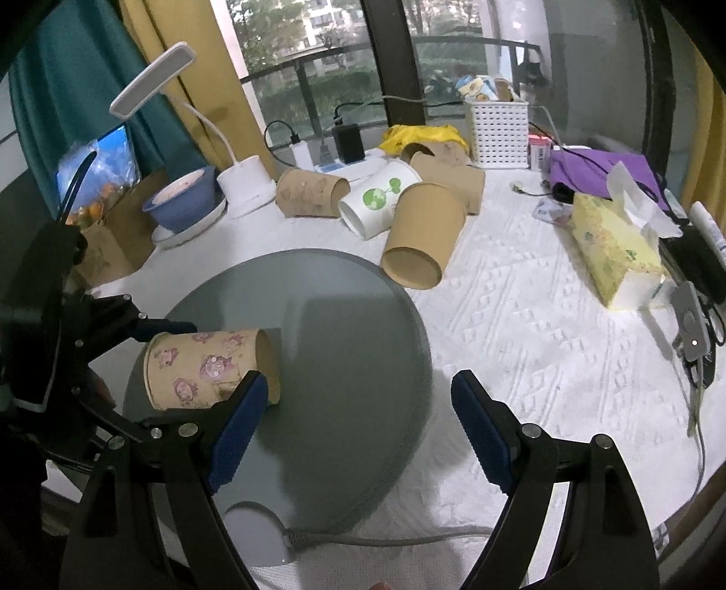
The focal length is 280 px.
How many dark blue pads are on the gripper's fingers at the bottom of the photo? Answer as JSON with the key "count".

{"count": 2}

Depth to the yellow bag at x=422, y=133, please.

Around 378 millimetres

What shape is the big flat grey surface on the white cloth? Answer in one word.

Round

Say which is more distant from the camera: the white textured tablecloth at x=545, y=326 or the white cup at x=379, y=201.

The white cup

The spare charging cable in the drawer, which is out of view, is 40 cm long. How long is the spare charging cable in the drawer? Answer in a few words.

40 cm long

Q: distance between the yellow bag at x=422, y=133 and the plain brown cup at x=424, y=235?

Around 277 millimetres

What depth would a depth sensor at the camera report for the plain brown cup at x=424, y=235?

Around 206 millimetres

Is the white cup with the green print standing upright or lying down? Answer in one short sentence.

The white cup is lying on its side.

